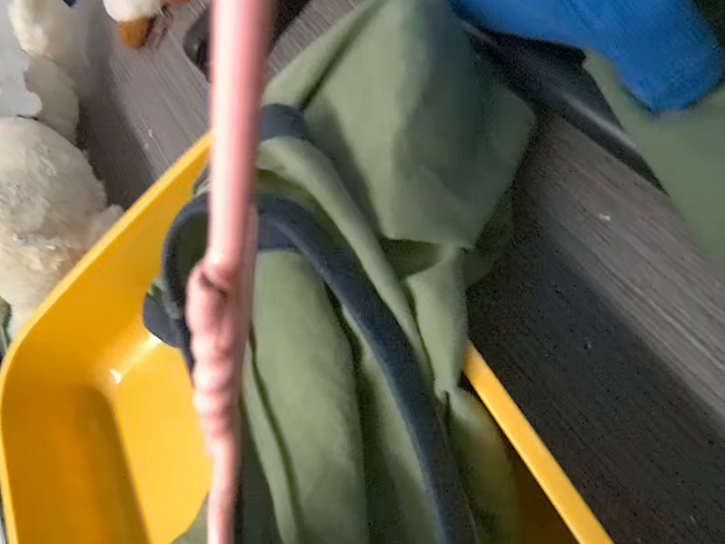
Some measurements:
the point at (158, 212) or the point at (399, 141) in front: the point at (399, 141)
the point at (459, 279) or the point at (69, 523) in front: the point at (459, 279)
the point at (103, 407) or the point at (650, 480) in front: the point at (650, 480)
camera range to the point at (542, 115): 31.2 centimetres
spatial distance the point at (158, 212) to the point at (459, 279): 17.9 centimetres
Euclidean the point at (650, 480)–the point at (103, 407): 30.5 centimetres
